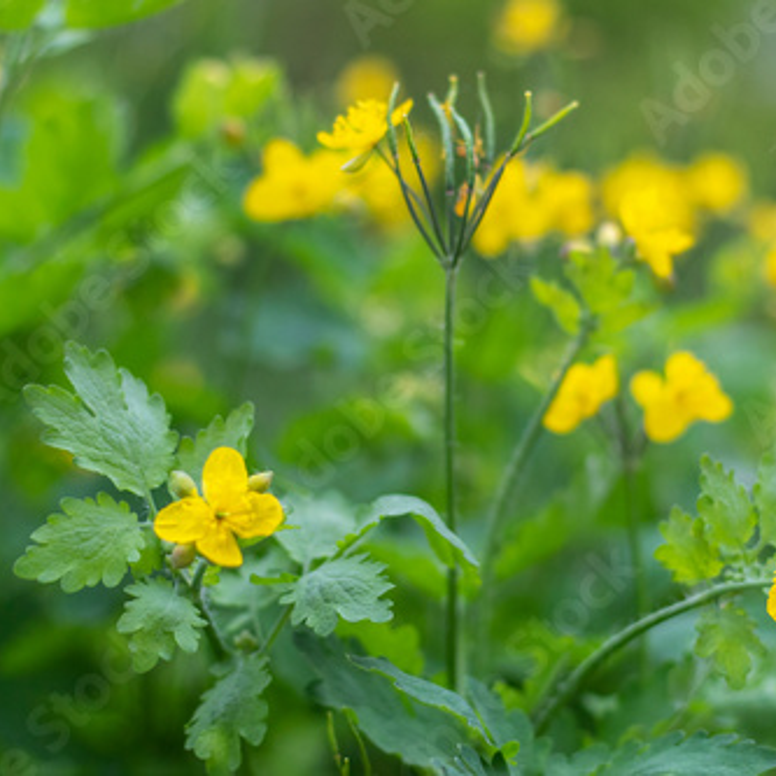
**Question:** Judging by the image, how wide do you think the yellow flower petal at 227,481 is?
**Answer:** Close to 0.8 centimeters.

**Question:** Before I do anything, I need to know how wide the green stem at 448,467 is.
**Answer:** 0.2 centimeters

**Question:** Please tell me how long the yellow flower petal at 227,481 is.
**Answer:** 1.2 centimeters end to end.

